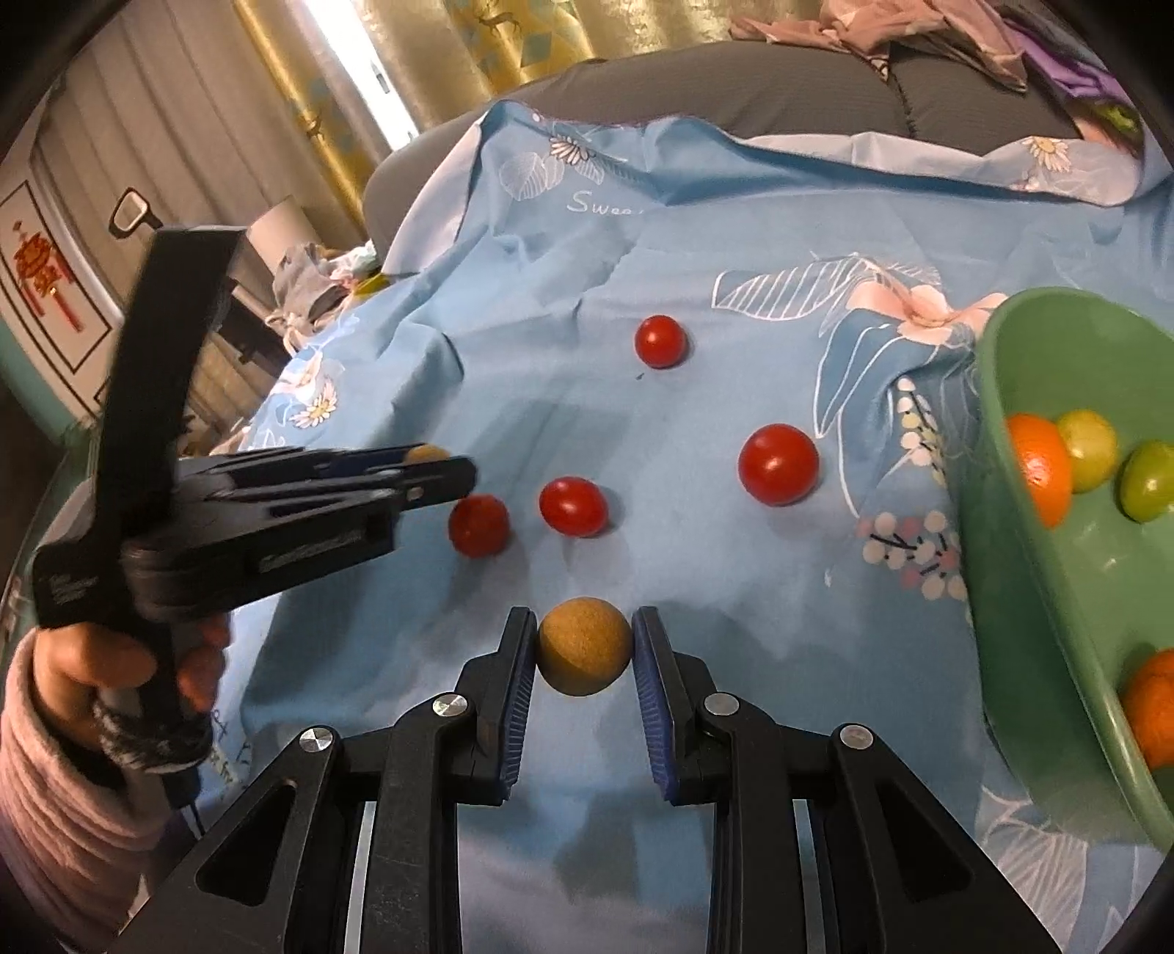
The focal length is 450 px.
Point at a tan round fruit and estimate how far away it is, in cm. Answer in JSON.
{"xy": [585, 637], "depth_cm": 10.4}
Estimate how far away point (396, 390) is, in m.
0.270
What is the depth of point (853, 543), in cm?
13.4
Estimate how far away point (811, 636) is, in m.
0.129
